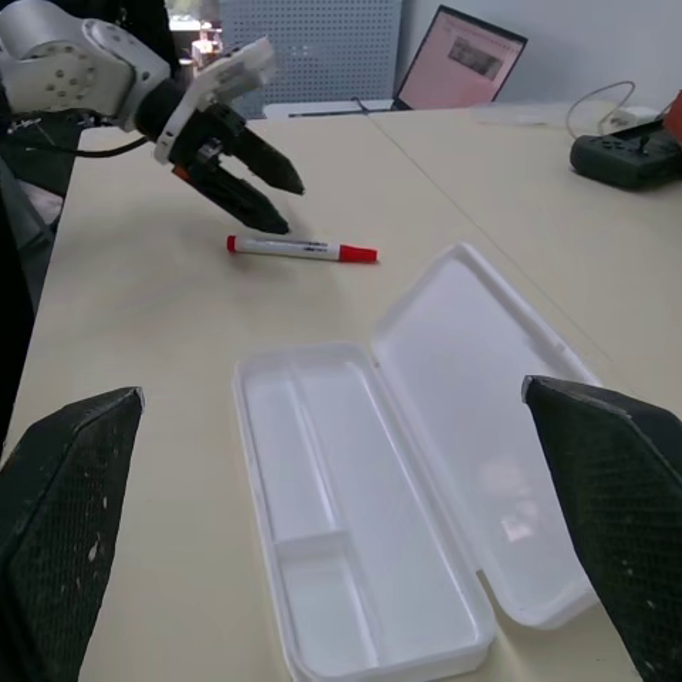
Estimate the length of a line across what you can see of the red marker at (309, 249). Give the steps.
True span: about 12.9 cm
Edges: (227, 242), (377, 256)
Span in the image = sqrt((377 - 227)^2 + (256 - 242)^2) = 151 px
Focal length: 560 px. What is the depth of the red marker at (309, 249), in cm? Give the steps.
Depth = focal length * true span / span in the image = 560 * 12.9 / 151 = 47.8 cm
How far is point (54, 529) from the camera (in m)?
0.07
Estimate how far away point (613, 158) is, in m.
0.61
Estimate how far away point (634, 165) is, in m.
0.60
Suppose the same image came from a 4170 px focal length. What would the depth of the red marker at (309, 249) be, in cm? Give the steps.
Depth = focal length * true span / span in the image = 4170 * 12.9 / 151 = 356.2 cm
